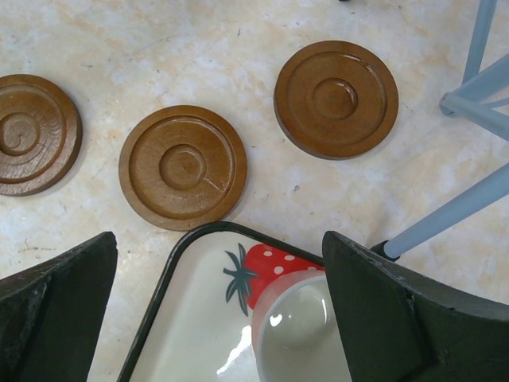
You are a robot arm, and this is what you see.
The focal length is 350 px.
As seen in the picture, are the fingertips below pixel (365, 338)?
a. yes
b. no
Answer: b. no
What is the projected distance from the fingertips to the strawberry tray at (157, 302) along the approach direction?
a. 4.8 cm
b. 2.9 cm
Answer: b. 2.9 cm
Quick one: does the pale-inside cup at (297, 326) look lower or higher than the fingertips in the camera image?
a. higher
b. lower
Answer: b. lower
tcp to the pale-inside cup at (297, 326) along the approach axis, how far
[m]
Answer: 0.017 m
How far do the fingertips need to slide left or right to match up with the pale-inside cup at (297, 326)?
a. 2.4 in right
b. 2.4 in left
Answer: a. 2.4 in right
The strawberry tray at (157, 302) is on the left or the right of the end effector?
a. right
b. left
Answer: b. left
